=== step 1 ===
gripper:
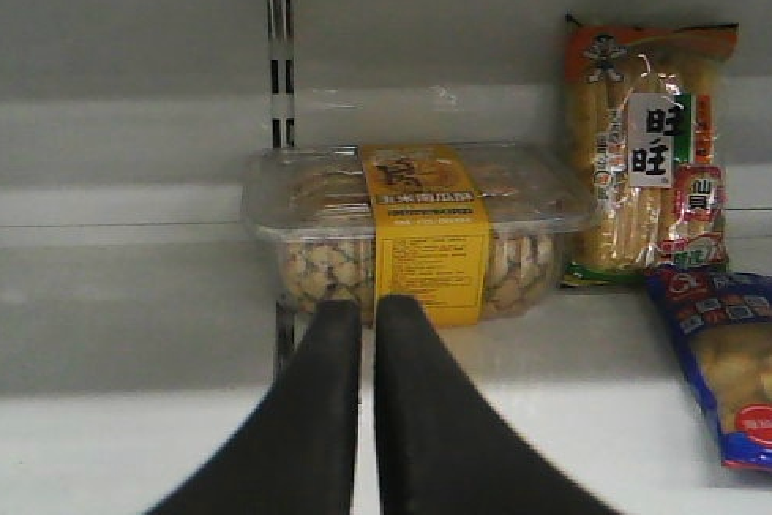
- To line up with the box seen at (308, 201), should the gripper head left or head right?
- left
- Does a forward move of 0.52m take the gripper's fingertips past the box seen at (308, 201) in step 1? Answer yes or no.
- yes
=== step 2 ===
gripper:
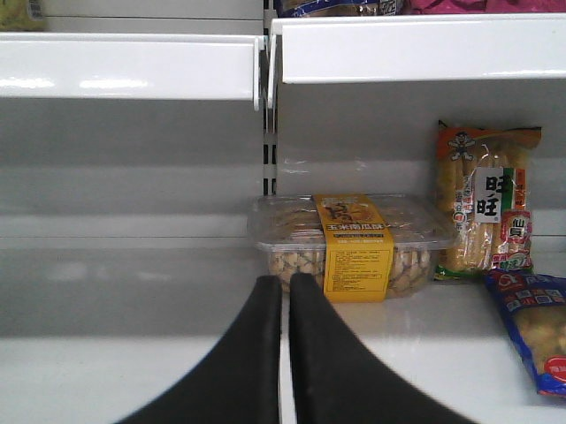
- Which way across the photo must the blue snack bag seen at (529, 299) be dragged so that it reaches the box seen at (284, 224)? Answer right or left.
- left
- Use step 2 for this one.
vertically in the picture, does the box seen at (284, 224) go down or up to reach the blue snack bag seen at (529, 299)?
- down
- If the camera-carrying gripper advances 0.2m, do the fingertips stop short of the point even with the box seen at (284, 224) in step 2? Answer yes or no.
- yes
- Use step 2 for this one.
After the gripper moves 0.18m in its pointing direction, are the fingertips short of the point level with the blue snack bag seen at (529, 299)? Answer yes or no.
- yes
